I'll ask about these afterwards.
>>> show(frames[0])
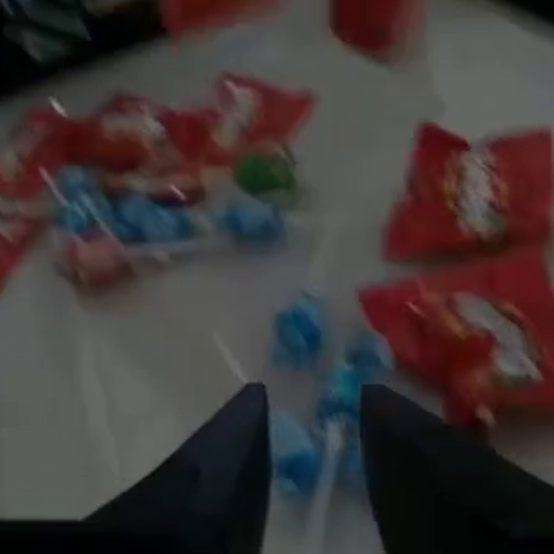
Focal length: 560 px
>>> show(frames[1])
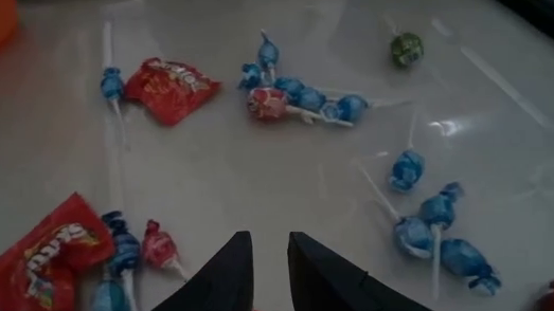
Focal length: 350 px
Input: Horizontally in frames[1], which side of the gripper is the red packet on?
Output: left
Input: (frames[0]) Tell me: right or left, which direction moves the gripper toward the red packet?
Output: right
